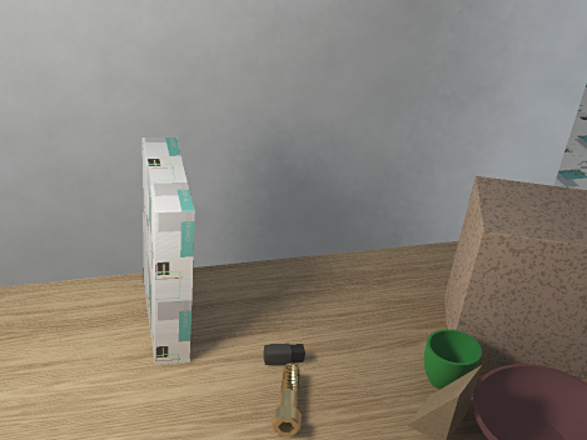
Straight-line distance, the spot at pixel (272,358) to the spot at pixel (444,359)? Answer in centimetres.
About 17 cm
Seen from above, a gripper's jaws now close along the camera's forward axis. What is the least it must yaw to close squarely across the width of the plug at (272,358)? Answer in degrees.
About 10°
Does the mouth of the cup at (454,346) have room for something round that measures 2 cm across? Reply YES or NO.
YES
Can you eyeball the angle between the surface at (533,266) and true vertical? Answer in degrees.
About 0°
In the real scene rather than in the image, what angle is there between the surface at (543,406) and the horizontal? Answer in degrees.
About 34°
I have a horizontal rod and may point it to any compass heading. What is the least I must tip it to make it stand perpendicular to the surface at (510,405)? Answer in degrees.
About 56°
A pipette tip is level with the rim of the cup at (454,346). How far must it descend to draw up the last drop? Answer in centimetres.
About 4 cm
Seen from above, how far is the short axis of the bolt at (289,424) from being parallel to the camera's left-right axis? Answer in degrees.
About 0°
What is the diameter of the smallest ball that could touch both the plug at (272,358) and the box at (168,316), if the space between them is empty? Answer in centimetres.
About 7 cm
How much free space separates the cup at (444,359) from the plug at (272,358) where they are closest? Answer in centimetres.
About 11 cm
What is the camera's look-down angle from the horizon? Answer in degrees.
About 32°
